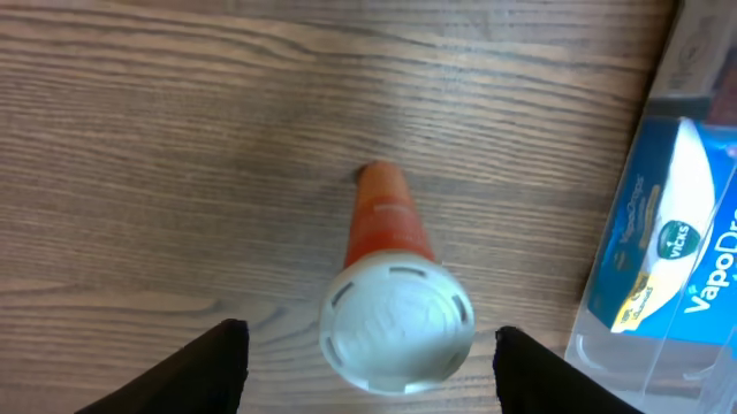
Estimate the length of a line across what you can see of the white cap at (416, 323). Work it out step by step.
Real size ~ 3.4 cm
Endpoints: (320, 323), (473, 323)
Apparent size = 473 - 320 = 153 px
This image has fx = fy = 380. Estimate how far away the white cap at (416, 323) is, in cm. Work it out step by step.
Distance from the camera = focal length * real size / apparent size = 380 * 3.4 / 153 = 8.4 cm
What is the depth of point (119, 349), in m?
0.245
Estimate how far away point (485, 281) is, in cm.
22.7
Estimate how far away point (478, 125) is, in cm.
20.1
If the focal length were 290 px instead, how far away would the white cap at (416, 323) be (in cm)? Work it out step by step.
Distance from the camera = focal length * real size / apparent size = 290 * 3.4 / 153 = 6.4 cm
